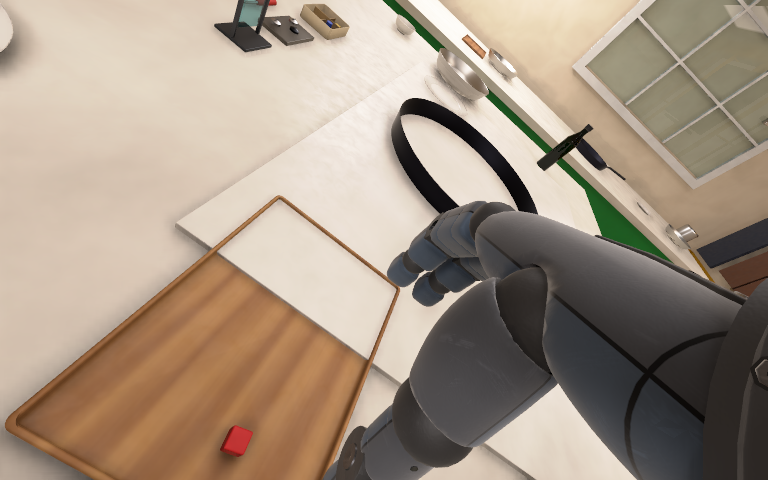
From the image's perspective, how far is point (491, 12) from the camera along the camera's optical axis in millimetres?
3385

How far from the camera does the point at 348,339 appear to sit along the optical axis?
1.564ft

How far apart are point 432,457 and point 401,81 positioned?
1351mm

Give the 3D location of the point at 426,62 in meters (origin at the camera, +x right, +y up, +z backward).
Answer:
(0.223, 0.933, -1.661)

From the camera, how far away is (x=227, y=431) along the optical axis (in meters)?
0.339

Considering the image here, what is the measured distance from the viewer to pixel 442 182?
0.952m

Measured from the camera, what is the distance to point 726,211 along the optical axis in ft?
12.364

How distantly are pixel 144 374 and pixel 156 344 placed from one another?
0.031 metres

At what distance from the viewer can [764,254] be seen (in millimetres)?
3414

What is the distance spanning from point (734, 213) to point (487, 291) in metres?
5.550

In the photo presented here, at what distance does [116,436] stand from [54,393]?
0.217 feet

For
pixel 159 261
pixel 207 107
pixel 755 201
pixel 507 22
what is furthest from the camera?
pixel 755 201

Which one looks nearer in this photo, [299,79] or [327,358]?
[327,358]

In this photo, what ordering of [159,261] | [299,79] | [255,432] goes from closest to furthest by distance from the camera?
[255,432] < [159,261] < [299,79]

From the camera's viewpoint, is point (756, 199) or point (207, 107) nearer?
point (207, 107)

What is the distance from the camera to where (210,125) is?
0.574m

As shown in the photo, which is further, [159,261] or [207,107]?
[207,107]

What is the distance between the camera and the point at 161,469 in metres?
0.296

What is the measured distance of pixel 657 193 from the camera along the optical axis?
388.8 cm

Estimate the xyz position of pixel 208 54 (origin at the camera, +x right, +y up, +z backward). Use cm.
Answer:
(-38.0, 40.1, -68.3)

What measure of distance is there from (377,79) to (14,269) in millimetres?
1088

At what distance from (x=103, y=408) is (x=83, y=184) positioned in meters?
0.277

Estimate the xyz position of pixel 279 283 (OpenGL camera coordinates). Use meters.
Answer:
(-0.153, -0.064, -0.464)
